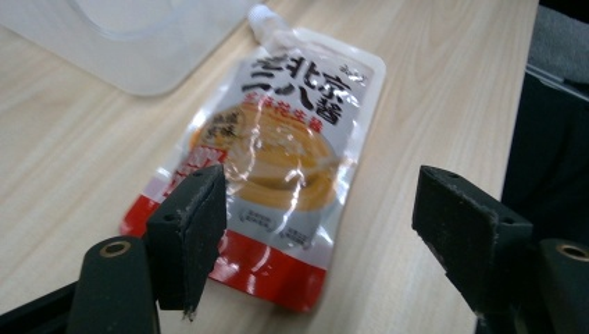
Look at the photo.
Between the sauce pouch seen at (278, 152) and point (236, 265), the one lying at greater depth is the sauce pouch seen at (278, 152).
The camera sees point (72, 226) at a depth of 138 millimeters.
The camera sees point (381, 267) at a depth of 144 millimeters.
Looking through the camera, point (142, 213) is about 137 millimeters away.
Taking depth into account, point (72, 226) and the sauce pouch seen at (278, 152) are 101 millimeters apart.
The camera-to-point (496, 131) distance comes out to 193 millimeters.
